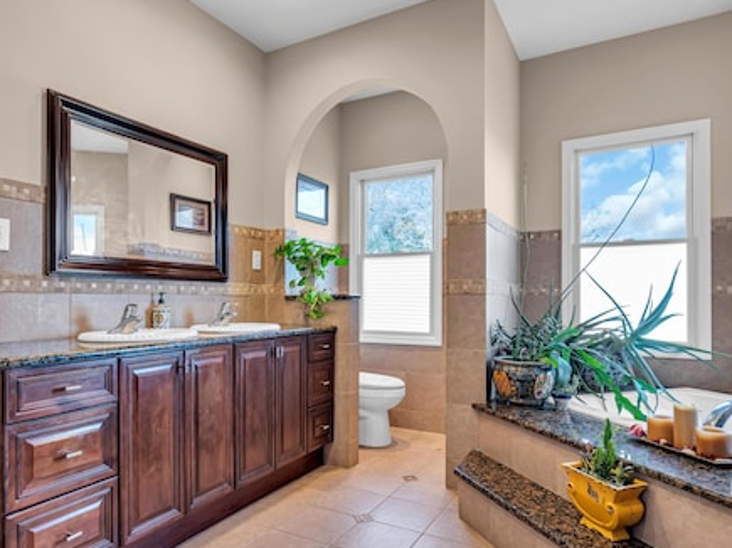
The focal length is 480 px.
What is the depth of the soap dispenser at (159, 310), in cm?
235.5
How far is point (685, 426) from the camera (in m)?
1.810
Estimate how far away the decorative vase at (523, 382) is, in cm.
247.1
